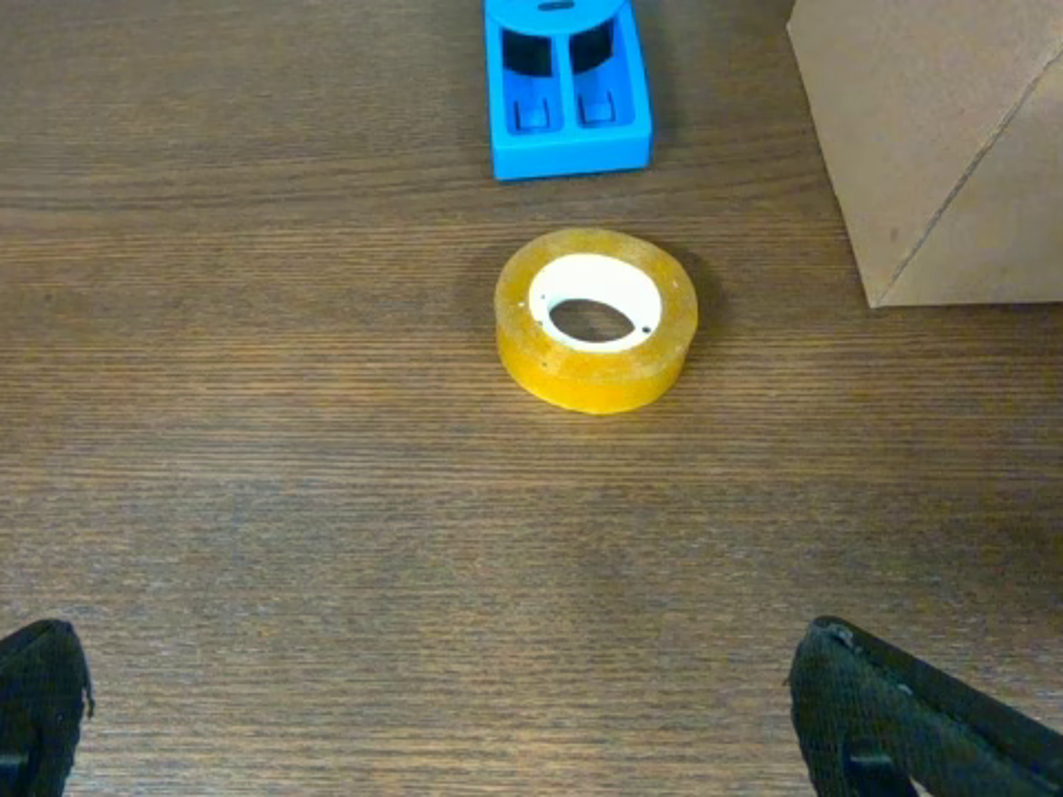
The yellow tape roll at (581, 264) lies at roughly 213 millimetres from the camera.
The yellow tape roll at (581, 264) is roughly 55 millimetres across.
